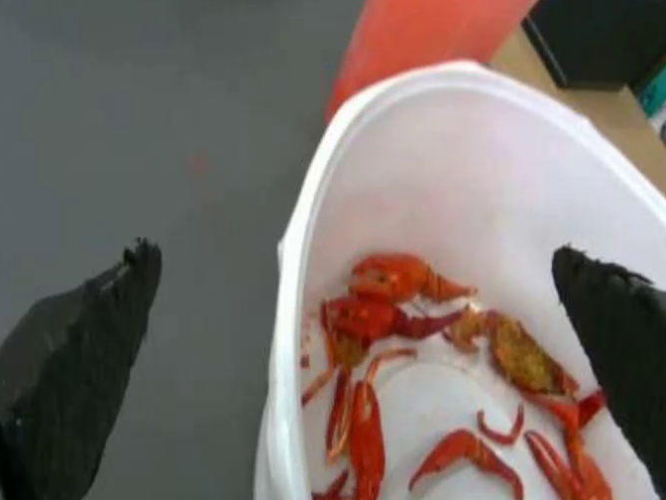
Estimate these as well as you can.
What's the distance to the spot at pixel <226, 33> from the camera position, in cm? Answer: Estimated at 28.7cm.
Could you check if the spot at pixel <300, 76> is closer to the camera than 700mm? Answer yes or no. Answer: Yes.
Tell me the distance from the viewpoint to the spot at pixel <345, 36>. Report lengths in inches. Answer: I'd estimate 13.3in.
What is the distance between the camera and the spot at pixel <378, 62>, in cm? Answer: Its depth is about 24.2cm.
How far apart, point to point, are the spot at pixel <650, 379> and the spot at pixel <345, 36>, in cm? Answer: ~28.3cm
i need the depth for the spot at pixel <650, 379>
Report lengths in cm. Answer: It's roughly 9.3cm from the lens.
